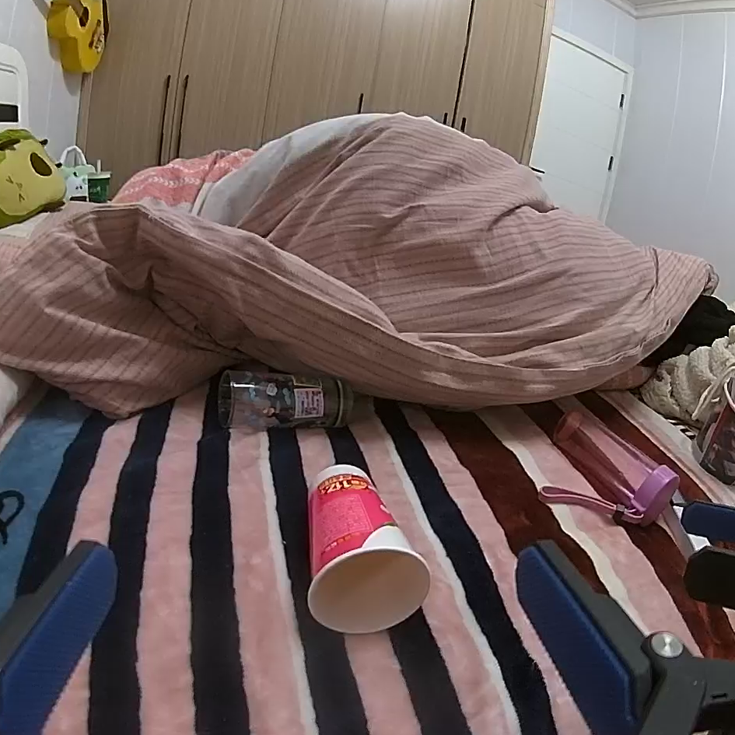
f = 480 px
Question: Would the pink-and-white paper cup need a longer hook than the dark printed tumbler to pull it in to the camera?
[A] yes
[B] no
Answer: B

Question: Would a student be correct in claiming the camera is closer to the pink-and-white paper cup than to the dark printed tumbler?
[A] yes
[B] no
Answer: A

